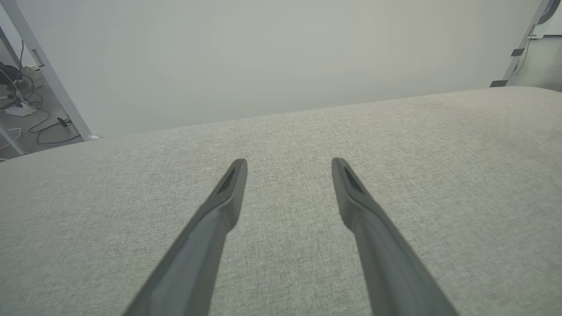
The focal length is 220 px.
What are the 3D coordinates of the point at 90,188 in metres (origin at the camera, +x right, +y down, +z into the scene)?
(-0.188, 0.038, 0.204)

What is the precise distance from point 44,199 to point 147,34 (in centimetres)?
37.1

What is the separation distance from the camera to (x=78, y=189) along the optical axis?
20.3 cm

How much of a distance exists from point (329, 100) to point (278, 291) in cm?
50.5

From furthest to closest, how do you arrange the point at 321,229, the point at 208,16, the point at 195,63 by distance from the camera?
the point at 195,63
the point at 208,16
the point at 321,229

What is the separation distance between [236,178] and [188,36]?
0.465 metres

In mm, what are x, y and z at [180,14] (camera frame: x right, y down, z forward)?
(-201, -269, 417)

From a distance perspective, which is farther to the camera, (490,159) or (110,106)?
(110,106)

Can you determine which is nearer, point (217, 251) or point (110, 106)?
point (217, 251)

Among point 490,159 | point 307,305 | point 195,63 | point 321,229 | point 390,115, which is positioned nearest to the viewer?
point 307,305

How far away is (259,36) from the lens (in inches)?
18.07

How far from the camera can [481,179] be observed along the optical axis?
0.190 meters

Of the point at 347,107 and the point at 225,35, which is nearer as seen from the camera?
the point at 347,107

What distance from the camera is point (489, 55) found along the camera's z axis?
0.558 metres

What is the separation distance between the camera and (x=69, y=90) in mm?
469

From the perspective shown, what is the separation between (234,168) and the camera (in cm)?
9.7

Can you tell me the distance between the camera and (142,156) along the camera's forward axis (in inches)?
9.67

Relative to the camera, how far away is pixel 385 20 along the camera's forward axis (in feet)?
1.555

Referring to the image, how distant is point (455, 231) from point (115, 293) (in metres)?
0.232

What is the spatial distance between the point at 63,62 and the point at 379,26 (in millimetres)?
695

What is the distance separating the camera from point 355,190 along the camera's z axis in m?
0.083

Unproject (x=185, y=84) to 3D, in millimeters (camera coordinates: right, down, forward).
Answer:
(-223, -154, 496)

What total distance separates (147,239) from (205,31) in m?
0.426
